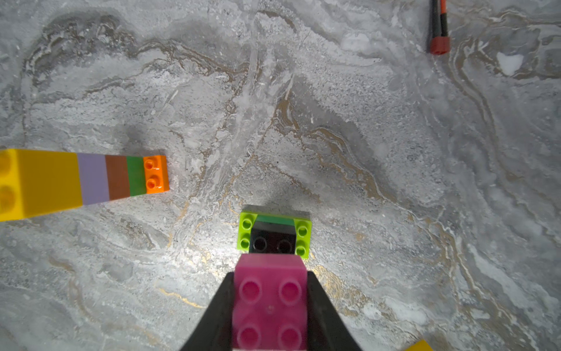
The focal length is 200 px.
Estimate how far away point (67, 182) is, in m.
0.114
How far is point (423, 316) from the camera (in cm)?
17.6
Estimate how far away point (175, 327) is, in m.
0.189
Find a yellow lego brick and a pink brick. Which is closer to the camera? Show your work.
Yellow lego brick: at (39, 176), depth: about 10.1 cm
Pink brick: at (269, 315), depth: about 8.1 cm
Comparison: 8.1 < 10.1
Closer: pink brick
